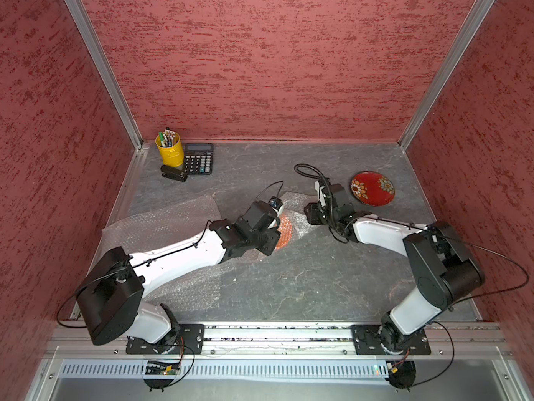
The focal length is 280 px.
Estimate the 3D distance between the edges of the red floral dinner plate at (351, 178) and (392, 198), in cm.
16.3
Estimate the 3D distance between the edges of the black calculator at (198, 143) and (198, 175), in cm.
14.9
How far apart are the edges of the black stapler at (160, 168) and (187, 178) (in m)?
0.116
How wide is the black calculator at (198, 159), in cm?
12.8
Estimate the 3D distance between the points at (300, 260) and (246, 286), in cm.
19.0
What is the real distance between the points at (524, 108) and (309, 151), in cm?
68.6
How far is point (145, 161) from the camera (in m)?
1.165
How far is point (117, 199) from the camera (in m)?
1.103
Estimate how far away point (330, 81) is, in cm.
102.0
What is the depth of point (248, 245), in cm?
62.4
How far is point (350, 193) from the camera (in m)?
1.056
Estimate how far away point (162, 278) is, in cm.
47.7
